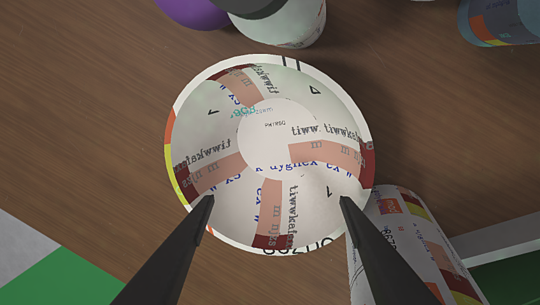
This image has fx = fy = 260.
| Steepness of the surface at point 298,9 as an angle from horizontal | 72° |
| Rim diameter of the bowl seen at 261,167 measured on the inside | 12.3 cm |
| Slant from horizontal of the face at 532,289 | 90° |
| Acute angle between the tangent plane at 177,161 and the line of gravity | 5° |
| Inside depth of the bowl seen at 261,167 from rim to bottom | 5.7 cm |
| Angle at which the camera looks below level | 67° |
